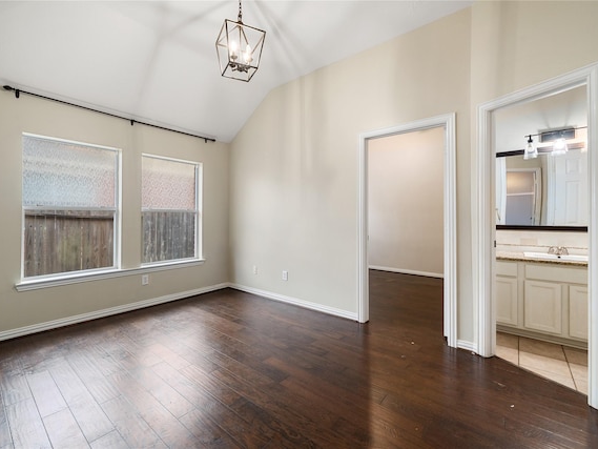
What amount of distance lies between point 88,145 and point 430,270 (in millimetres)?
6035

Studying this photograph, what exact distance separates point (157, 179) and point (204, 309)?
76.4 inches

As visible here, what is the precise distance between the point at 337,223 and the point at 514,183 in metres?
2.22

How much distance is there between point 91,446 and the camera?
1425 mm

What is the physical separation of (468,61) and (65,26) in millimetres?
3602

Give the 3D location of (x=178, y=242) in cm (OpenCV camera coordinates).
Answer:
(-183, 27, 417)

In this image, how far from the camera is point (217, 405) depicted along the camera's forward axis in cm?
177

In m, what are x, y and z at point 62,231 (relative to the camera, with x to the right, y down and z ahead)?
(-2.69, 0.08, 3.08)

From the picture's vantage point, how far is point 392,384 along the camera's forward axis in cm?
204

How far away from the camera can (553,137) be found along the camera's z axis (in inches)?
130

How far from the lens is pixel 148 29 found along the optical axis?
2752mm

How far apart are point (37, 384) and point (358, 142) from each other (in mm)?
3538

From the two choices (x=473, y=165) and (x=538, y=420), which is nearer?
(x=538, y=420)

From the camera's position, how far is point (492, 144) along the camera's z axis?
244 centimetres

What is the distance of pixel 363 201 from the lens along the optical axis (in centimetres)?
318

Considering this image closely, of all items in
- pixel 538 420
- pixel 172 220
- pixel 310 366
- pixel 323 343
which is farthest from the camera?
pixel 172 220

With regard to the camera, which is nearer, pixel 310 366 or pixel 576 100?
pixel 310 366

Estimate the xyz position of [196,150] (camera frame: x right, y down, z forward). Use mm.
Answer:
(-1583, -1127, 4231)

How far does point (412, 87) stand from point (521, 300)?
2.44 m

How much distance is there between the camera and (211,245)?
4511 millimetres

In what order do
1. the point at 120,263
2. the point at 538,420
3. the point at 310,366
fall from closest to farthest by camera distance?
the point at 538,420 < the point at 310,366 < the point at 120,263

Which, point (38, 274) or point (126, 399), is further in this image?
point (38, 274)

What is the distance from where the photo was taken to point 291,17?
2805mm
